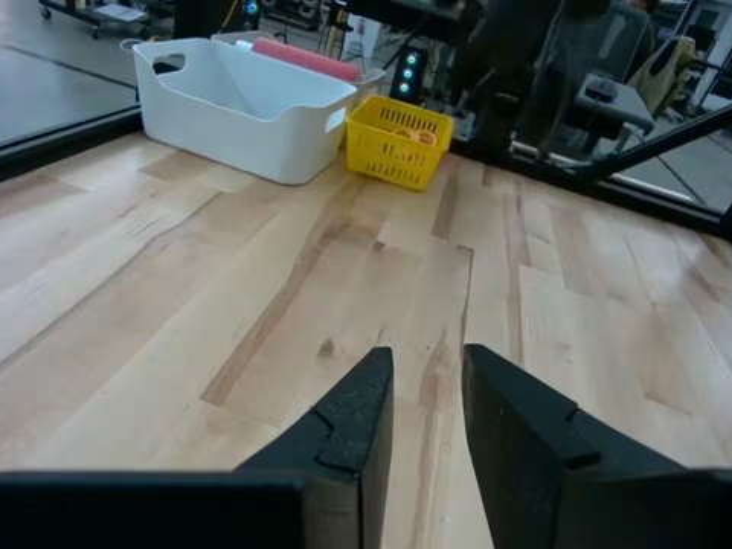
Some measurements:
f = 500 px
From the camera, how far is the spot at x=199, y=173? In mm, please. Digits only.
467

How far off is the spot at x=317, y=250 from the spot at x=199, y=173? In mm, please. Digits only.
154

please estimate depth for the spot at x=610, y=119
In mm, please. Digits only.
1015

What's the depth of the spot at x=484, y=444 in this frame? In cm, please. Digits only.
8.7

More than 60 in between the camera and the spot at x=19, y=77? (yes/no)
Yes.

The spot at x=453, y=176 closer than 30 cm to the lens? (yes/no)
No.

